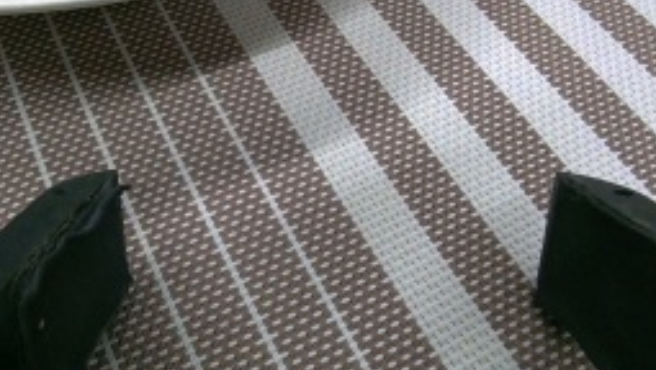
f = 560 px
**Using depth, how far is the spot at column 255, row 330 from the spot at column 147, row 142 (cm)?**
Estimated: 4.6cm.

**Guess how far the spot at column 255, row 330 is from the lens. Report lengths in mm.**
I'd say 98mm.

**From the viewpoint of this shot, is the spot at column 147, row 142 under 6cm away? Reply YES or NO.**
NO

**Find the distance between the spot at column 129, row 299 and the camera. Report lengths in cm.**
Roughly 9.9cm.

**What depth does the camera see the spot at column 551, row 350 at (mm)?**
100mm.

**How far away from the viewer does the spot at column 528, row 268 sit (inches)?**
Depth: 4.2in.

